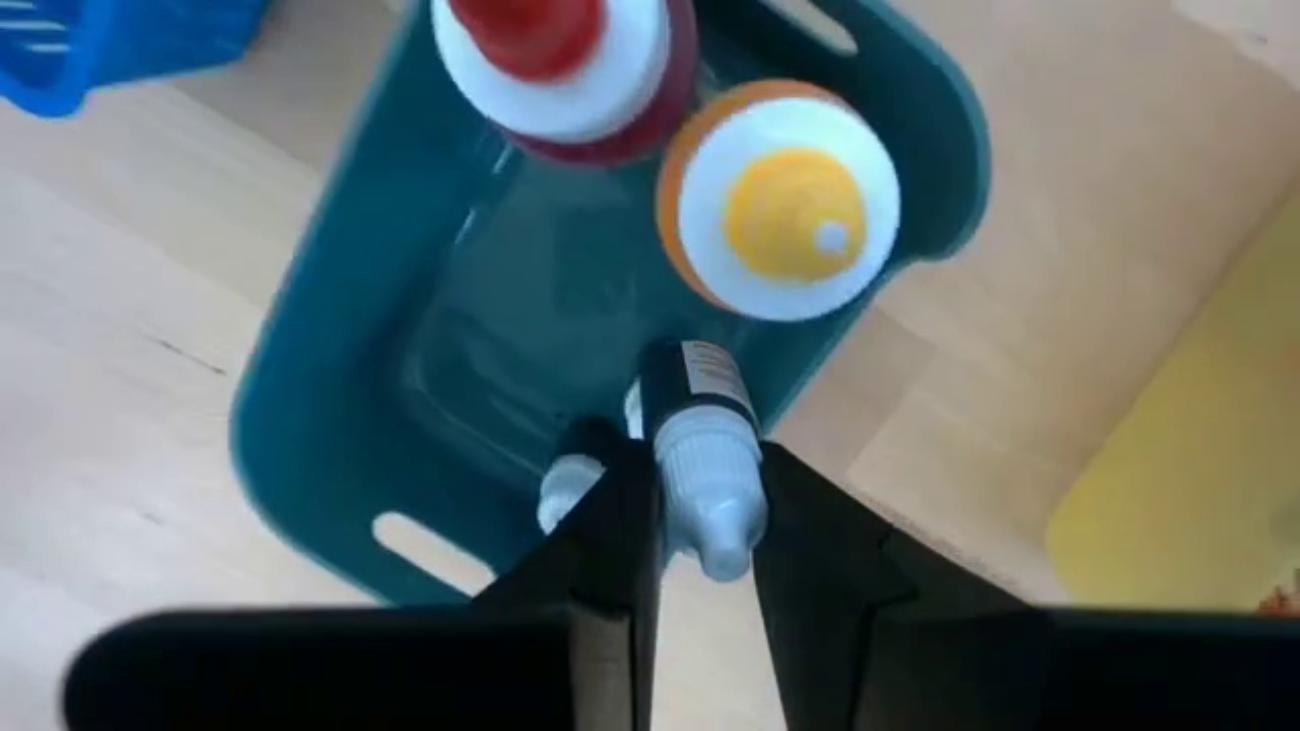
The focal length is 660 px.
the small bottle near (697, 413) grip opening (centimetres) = 1.5
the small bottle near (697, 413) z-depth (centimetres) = 10.0
